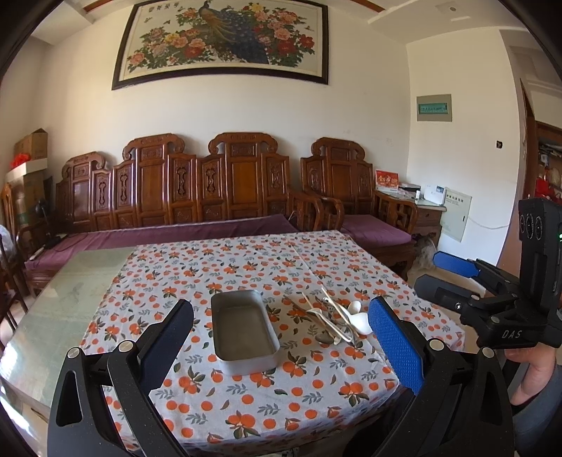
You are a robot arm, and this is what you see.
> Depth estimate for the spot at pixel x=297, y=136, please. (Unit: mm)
About 1618mm.
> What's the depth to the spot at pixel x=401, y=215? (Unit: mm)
About 1520mm.
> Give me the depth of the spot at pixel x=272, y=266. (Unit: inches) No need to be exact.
About 29in.
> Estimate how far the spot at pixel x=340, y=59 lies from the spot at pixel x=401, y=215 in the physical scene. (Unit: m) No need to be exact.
About 1.51m.
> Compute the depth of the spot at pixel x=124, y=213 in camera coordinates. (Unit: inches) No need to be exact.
About 52in.
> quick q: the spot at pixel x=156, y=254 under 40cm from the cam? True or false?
False.
